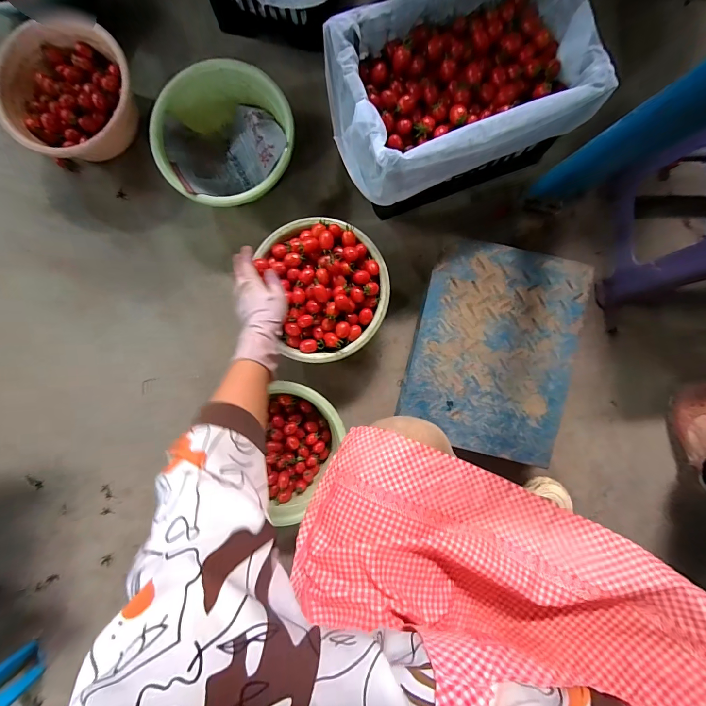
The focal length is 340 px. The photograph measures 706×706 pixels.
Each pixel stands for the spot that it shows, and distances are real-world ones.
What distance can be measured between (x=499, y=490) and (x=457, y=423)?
27.4cm

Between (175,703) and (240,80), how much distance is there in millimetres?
812

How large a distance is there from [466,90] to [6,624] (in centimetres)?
144.5

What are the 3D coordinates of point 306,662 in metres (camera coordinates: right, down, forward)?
(-0.026, 0.176, 0.195)

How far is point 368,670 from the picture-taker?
19.7 cm

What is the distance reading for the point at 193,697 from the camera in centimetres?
16.0

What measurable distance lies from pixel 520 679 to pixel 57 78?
1.096 metres

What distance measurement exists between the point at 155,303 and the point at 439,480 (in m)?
0.669

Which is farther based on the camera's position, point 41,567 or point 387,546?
point 41,567

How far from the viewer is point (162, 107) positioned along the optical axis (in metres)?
0.642

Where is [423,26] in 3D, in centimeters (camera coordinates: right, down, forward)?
(11.6, -54.1, 57.0)

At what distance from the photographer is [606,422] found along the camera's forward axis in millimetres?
719

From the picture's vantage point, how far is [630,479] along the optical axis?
0.718 metres

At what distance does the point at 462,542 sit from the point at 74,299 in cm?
84.9

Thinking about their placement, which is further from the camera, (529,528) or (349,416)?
(349,416)

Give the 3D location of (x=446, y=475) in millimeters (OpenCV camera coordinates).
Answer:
(104, 136, 383)

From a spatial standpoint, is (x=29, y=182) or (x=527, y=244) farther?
(x=29, y=182)

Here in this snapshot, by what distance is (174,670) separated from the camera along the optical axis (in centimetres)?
17.1

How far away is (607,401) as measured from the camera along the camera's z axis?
71.9 centimetres

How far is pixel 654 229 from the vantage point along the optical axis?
29.88 inches

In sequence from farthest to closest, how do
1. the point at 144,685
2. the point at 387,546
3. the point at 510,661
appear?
the point at 387,546
the point at 510,661
the point at 144,685

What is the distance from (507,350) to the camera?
2.151ft

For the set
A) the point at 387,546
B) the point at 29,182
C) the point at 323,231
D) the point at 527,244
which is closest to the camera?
the point at 387,546
